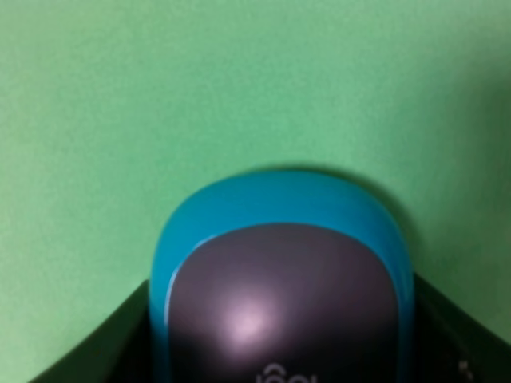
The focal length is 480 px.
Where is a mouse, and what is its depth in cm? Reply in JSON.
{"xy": [281, 283], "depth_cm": 8.9}
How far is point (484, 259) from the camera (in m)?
0.128
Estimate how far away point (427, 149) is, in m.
0.123
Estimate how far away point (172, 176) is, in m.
0.124
